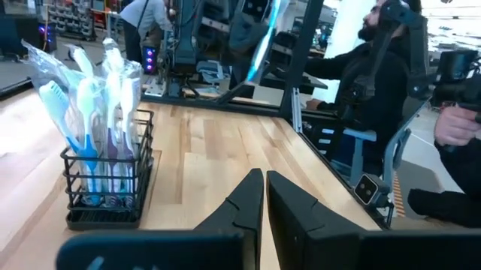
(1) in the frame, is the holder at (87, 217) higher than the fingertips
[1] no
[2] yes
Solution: [1]
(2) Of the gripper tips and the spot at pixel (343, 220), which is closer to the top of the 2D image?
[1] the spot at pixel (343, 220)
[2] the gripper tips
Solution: [2]
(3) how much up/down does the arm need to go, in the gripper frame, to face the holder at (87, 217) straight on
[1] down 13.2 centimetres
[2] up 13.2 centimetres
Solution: [1]
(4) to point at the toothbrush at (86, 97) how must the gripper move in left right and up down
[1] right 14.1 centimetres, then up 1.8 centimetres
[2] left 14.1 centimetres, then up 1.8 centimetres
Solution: [2]
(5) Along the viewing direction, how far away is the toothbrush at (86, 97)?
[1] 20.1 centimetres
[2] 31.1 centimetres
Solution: [1]
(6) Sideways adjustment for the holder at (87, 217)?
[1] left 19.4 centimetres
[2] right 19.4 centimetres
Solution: [1]
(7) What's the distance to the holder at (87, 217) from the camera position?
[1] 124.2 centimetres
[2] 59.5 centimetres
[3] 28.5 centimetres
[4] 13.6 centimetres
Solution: [3]
